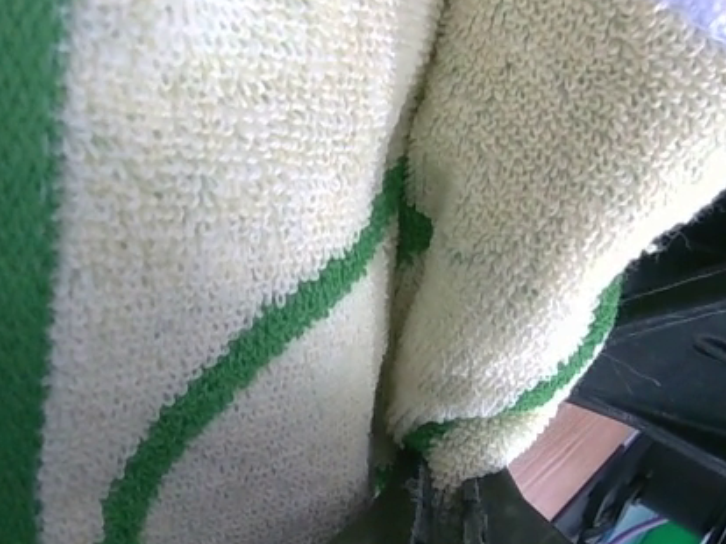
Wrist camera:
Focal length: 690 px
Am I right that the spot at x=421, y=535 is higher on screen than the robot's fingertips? no
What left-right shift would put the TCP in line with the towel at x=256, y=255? 2.4 centimetres left
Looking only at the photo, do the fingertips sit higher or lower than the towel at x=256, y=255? lower
